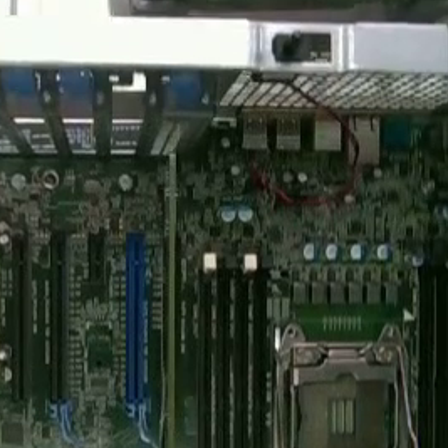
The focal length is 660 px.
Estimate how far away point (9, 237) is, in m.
0.354
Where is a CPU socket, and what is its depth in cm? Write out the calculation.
Position in the image: (343, 415)
Edges: (276, 416), (410, 416)
Size in pixels = 410 - 276 = 134 px
Physical size ≈ 7.7 cm
Distance = focal length · physical size / size in pixels = 660 · 7.7 / 134 = 37.9 cm
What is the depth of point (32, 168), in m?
0.365
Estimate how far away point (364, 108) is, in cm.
33.4
